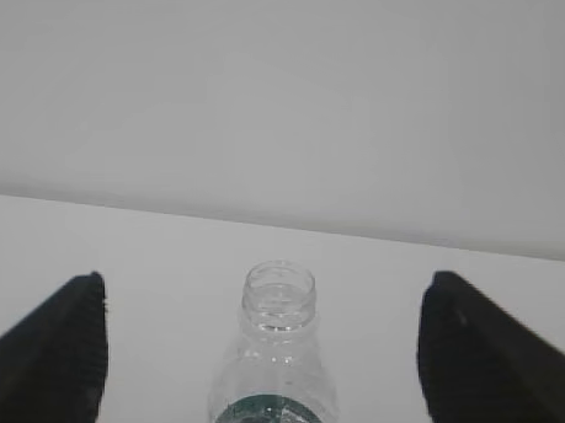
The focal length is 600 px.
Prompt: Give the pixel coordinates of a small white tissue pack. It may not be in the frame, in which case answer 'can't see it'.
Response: can't see it

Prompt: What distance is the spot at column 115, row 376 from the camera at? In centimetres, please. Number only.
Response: 41.7

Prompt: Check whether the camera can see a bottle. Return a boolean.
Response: True

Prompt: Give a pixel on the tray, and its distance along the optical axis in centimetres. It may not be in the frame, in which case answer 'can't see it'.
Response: can't see it

